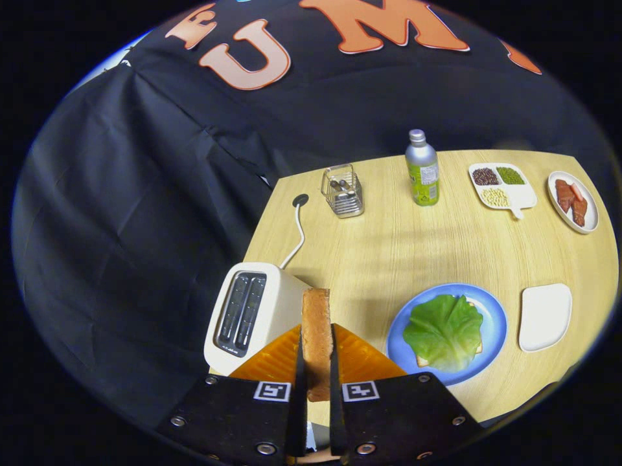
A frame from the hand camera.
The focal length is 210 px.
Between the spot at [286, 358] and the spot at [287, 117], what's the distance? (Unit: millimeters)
about 807 millimeters
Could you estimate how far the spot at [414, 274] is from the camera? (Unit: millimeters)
about 355 millimeters
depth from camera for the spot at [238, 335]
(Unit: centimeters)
about 24.4 centimeters
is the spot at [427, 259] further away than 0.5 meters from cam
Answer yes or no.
no
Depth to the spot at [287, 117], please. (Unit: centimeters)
about 66.7 centimeters
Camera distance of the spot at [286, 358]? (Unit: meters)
about 0.091 meters
